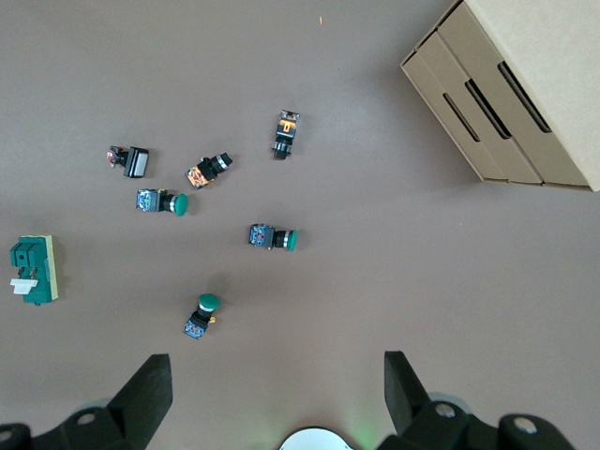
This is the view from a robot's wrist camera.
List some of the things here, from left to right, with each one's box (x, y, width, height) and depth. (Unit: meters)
1. teal plastic device: [10, 235, 48, 71]; 0.616 m
2. beige drawer cabinet: [401, 0, 199, 191]; 0.366 m

